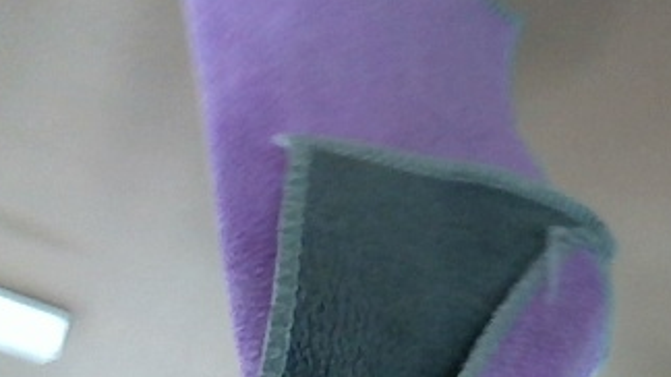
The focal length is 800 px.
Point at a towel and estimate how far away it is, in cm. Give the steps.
Location: (421, 293)
Edges: (223, 245), (556, 192)
Size in the image = √((556 − 223)² + (245 − 192)²) = 337 px
Physical size ≈ 8.8 cm
Distance = focal length × physical size ÷ size in the image = 800 × 8.8 ÷ 337 = 20.9 cm
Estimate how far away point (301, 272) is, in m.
0.19
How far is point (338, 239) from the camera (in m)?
0.19
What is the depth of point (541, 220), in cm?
20.8
